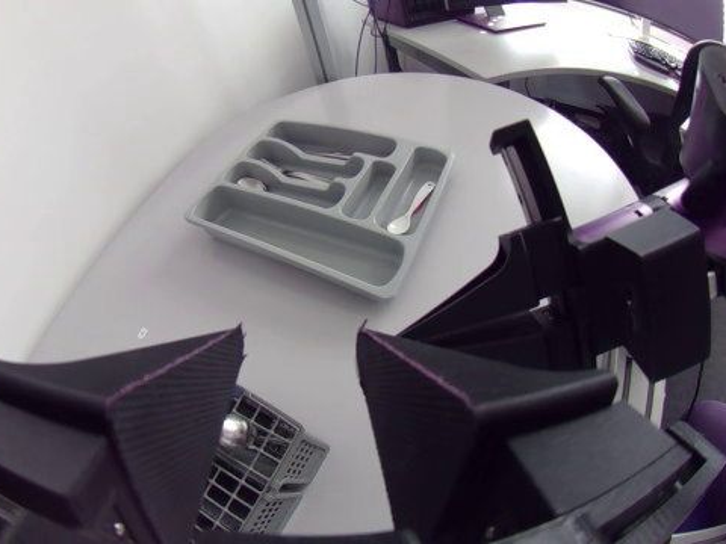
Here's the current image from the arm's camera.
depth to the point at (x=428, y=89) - 28.0 in
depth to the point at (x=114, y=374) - 1.8 in
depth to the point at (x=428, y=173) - 21.4 in
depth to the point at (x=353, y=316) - 16.6 in
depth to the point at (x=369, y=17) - 45.2 in
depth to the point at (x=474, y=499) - 1.9 in
